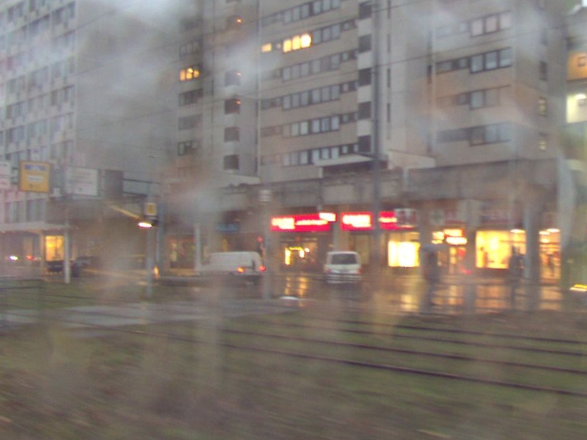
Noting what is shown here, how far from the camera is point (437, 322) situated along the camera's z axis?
615 inches

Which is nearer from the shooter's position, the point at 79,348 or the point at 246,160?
the point at 79,348

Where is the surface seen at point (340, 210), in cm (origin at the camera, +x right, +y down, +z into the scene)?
(326, -65, 4794)

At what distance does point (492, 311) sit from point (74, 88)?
122ft

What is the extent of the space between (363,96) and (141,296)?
115 feet

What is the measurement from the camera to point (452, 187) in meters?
39.2

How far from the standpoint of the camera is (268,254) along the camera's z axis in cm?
5308

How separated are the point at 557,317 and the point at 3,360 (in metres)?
13.2

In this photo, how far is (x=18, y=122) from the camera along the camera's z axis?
4577 centimetres

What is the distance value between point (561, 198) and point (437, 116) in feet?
73.7

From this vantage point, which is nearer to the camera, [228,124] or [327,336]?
[327,336]

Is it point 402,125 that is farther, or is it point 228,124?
point 228,124

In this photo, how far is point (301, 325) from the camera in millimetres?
16198

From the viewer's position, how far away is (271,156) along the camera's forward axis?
70.5 m

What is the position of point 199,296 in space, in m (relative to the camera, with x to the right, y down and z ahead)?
(-3.44, 2.79, 26.63)

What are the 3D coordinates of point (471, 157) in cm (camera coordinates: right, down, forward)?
(1375, -474, 5330)

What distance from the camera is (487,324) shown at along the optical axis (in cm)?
1579

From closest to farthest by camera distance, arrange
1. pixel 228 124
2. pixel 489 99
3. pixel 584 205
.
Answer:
pixel 584 205 < pixel 489 99 < pixel 228 124

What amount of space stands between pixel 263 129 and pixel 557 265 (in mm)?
37116

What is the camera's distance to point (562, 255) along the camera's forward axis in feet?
138

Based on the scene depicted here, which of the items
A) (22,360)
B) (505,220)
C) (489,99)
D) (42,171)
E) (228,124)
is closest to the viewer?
(22,360)

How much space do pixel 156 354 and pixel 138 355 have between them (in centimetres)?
27

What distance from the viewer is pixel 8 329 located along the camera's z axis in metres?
13.5
